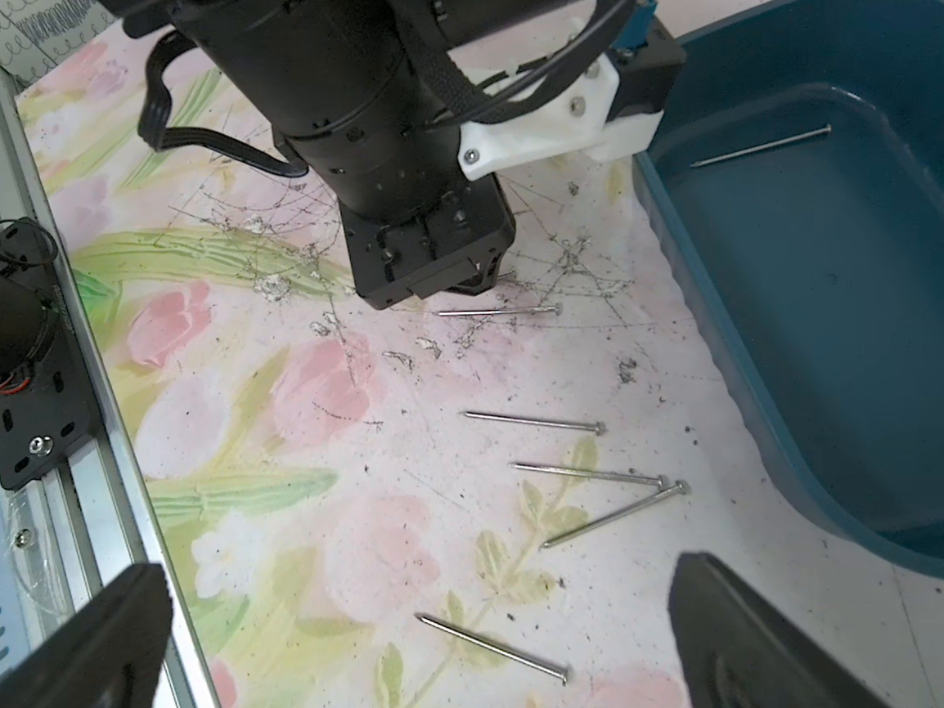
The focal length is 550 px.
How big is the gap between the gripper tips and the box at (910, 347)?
Around 300 millimeters to the box at (910, 347).
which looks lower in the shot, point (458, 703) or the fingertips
In the shot, point (458, 703) appears lower than the fingertips.
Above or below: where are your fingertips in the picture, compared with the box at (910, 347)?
In the picture, the fingertips are below the box at (910, 347).
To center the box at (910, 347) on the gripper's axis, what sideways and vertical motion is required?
The gripper should go 242 millimeters to the right and 63 millimeters down.
